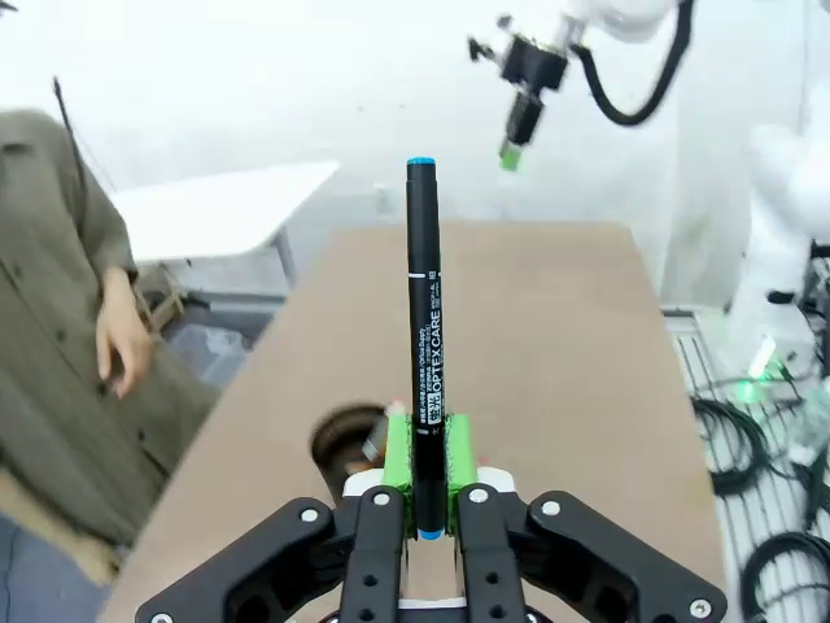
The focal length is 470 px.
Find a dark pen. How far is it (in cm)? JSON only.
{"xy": [423, 352], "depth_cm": 13.2}
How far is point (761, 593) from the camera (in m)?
0.38
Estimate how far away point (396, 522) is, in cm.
9.4
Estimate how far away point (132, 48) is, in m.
1.69
